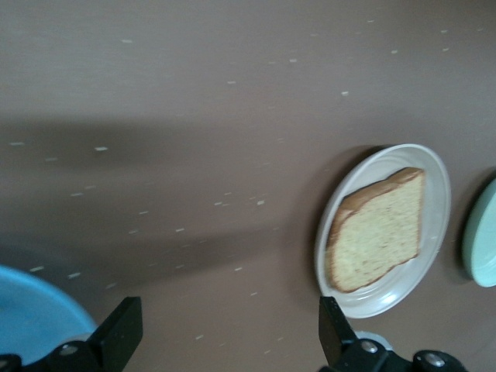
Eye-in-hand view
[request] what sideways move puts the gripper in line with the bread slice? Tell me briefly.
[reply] That's 0.14 m right.
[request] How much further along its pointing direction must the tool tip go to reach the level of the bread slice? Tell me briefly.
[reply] 0.16 m forward.
